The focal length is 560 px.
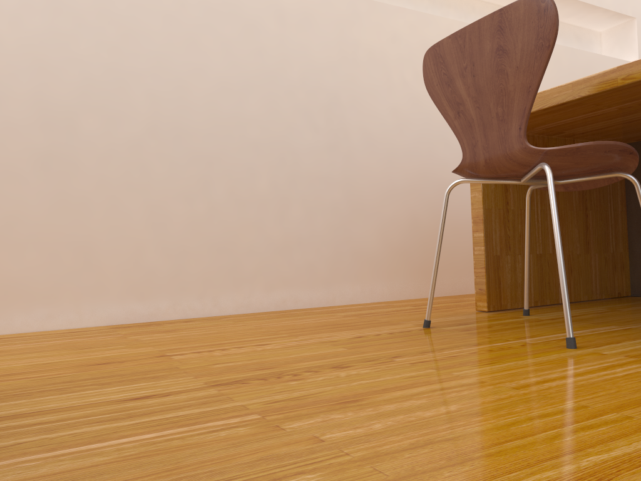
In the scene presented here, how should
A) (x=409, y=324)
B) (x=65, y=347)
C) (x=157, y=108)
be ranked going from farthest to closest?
(x=157, y=108), (x=409, y=324), (x=65, y=347)

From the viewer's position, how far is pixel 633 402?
0.66 meters

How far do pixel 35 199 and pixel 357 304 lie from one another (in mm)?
1157

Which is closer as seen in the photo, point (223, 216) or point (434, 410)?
point (434, 410)

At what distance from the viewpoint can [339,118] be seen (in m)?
2.13

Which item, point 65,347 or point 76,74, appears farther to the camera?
point 76,74

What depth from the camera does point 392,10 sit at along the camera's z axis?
2.28 metres

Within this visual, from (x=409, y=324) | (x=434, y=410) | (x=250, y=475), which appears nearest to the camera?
(x=250, y=475)

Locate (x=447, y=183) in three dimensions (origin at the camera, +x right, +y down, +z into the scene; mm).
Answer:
(544, -243, 2384)

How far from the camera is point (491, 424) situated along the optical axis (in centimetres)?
59

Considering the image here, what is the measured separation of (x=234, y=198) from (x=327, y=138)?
45 cm

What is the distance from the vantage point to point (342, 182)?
6.97ft

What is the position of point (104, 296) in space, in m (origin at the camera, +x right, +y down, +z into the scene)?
(-0.66, 0.17, 1.69)

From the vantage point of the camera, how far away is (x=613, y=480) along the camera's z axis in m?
0.44

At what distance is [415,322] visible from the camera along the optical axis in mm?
1486

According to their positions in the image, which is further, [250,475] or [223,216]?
[223,216]

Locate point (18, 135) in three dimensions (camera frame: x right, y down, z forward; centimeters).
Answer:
(-87, -30, 159)

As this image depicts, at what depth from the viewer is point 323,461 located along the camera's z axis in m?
0.50

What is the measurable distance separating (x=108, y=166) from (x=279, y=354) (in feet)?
3.16

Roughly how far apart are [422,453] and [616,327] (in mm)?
945

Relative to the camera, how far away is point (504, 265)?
5.63ft

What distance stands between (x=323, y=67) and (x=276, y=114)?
0.28m

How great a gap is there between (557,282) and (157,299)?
1303mm
